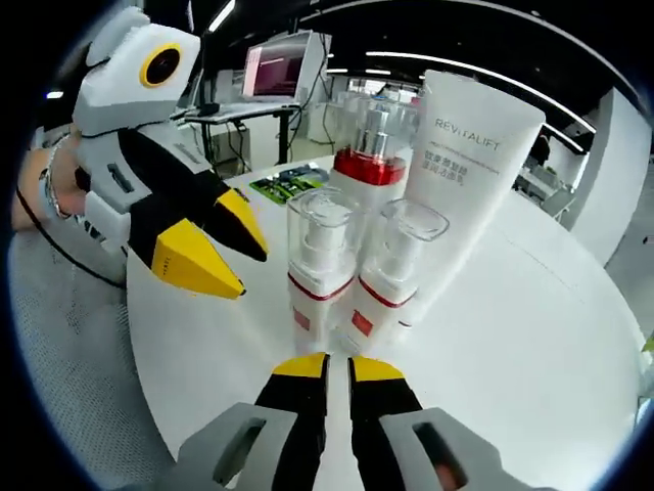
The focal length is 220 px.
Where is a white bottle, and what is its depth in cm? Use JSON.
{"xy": [332, 239], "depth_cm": 8.5}
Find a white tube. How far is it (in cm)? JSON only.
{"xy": [477, 132], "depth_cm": 6.9}
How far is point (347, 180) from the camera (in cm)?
11.7
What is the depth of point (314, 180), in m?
0.383
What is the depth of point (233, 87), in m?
3.291
